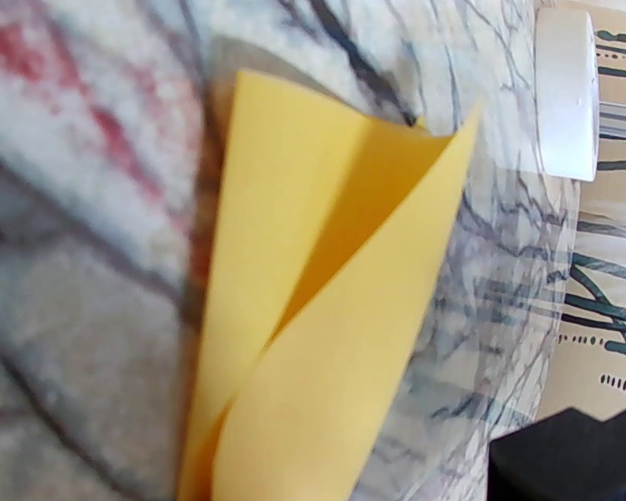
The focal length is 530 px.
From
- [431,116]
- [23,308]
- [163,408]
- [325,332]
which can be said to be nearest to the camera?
[23,308]

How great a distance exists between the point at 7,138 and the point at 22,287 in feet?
0.058

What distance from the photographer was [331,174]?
9.7 cm

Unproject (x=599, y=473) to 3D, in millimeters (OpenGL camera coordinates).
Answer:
(65, -46, -92)

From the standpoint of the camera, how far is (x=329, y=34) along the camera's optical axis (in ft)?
0.324

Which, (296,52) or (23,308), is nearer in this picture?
(23,308)

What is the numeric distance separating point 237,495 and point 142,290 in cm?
4.7

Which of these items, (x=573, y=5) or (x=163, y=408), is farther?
(x=573, y=5)

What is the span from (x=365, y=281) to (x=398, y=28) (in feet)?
0.215

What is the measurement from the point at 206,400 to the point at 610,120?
2.433ft

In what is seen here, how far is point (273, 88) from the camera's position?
0.084m

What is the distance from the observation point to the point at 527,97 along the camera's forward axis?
0.262m

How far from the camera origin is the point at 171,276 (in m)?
0.075

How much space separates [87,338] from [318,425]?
56 mm

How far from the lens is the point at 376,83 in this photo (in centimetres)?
11.6

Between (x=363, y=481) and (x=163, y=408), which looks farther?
(x=363, y=481)

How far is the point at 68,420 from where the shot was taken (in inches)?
2.46

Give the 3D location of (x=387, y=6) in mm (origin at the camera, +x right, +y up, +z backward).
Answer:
(20, 59, -118)

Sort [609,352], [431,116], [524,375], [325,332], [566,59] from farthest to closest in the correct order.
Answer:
[609,352] → [524,375] → [566,59] → [431,116] → [325,332]

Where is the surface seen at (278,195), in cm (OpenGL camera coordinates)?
(-0.6, 0.9, -8.8)

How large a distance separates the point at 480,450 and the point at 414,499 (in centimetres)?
12.8

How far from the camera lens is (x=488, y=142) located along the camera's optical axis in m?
0.199

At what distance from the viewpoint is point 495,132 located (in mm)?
209
